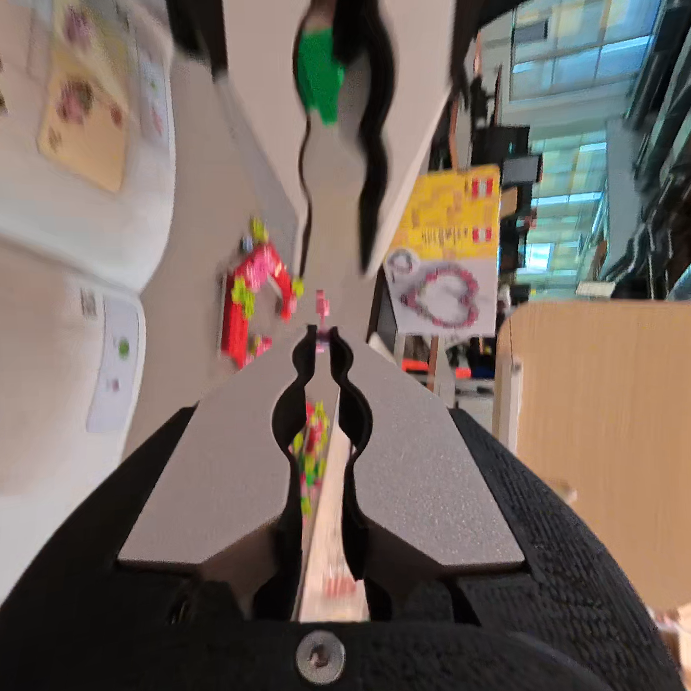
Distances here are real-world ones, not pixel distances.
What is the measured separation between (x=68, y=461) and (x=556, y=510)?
0.542 feet

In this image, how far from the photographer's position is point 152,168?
177 mm

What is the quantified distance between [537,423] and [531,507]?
0.447 meters

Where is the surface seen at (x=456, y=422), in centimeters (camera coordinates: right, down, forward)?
(2.4, 1.7, 9.2)

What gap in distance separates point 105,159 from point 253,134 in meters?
0.072

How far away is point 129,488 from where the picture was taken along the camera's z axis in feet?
0.241

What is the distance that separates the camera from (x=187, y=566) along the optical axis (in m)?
0.061

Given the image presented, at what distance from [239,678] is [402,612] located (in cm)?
2.3

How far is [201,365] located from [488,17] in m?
2.442

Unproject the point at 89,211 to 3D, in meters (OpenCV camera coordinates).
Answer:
(-0.095, -0.048, 0.152)

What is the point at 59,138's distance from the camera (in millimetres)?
138

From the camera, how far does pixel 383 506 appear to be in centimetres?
7.2

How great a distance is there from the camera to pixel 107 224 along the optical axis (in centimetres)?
16.0

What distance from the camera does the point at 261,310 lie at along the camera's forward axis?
289 millimetres

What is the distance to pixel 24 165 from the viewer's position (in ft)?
0.423

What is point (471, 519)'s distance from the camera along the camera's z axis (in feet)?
0.232

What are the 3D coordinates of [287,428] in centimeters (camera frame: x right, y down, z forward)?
(-1.4, 2.1, 9.9)
